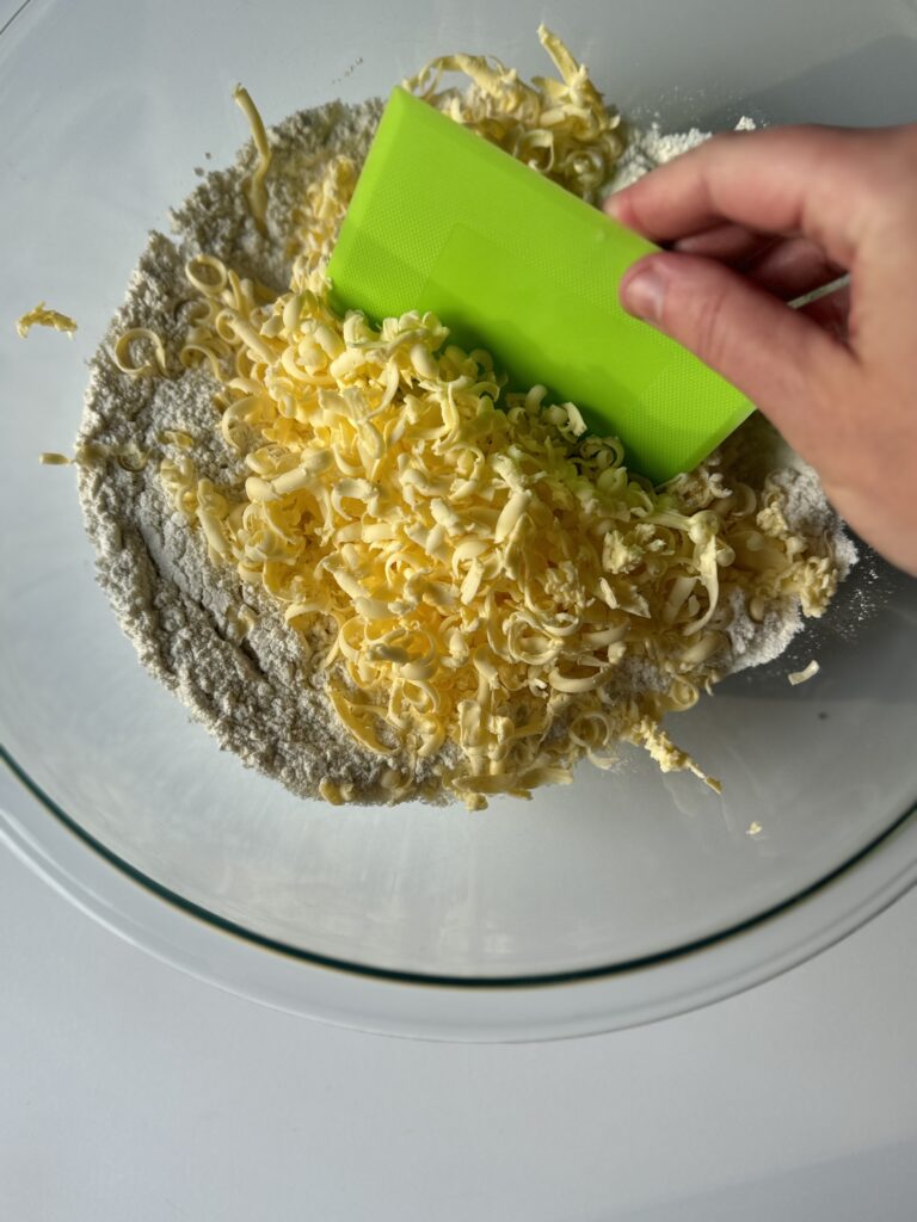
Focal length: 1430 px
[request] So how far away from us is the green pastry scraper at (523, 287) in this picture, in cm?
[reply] The depth is 36.3 centimeters.
